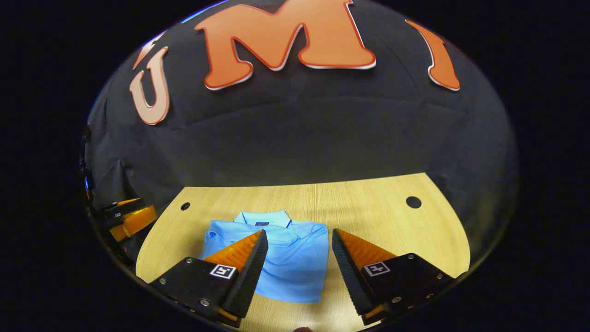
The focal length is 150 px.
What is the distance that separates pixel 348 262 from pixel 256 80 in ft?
1.079

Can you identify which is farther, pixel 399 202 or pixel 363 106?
pixel 399 202

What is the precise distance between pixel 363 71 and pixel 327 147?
215 mm

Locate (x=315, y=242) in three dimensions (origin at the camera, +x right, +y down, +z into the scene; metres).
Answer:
(0.042, 0.177, 0.282)

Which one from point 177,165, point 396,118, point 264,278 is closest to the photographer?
point 264,278

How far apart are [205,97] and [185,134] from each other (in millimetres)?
157

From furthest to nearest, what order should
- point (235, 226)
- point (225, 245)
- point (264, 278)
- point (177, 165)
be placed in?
point (177, 165)
point (235, 226)
point (225, 245)
point (264, 278)

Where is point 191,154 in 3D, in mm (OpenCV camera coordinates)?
(-346, -58, 395)

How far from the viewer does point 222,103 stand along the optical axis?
26.7cm

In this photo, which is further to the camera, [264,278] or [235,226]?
[235,226]

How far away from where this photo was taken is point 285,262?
24.7 centimetres

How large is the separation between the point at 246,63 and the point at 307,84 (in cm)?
12.7

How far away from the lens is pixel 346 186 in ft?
1.384

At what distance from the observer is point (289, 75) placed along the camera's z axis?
0.721ft

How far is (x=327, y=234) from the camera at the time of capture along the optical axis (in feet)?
0.969

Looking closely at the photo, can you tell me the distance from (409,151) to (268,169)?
0.408m

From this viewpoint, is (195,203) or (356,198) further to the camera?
(195,203)

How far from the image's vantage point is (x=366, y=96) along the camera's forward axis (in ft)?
0.758

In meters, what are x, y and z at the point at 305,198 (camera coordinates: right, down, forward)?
(0.026, 0.094, 0.414)

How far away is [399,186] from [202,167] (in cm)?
65.0

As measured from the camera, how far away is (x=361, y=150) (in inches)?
13.20

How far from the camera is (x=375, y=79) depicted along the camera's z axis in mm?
200

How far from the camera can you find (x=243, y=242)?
0.113m
